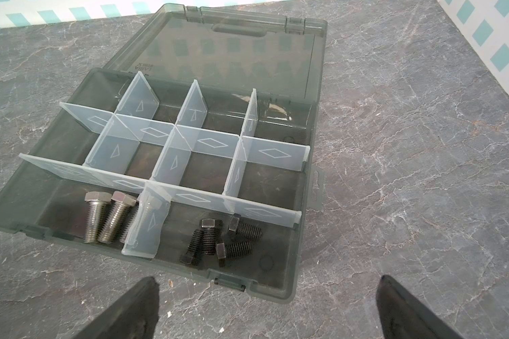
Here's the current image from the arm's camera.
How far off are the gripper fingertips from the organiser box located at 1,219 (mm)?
Approx. 286 mm
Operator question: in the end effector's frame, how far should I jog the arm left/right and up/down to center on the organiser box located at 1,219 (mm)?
Left by 256 mm, down by 57 mm
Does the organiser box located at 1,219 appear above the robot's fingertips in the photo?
Yes
